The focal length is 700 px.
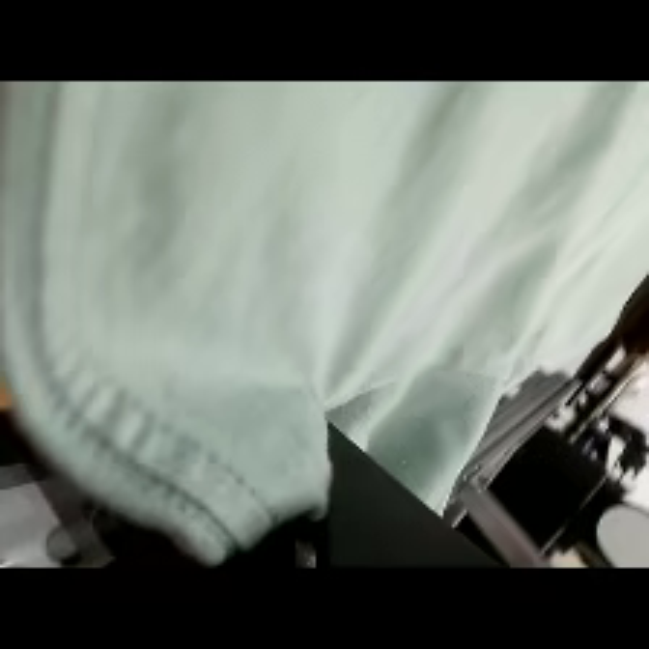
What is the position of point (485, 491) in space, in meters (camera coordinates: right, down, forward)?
(0.131, 0.111, 0.497)

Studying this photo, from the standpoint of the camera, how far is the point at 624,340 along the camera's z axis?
88.4cm

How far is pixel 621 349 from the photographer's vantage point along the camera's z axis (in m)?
0.905

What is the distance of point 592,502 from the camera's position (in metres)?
0.610

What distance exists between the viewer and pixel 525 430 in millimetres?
608

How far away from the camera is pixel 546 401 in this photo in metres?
0.672

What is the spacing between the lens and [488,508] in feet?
1.575

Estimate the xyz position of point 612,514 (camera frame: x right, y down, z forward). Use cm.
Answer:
(26.6, 15.3, 59.7)

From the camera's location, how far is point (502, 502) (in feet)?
2.091

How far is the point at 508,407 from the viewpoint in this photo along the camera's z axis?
23.82 inches

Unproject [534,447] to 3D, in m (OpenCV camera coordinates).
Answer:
(0.212, 0.102, 0.635)

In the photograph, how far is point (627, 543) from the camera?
0.582 m
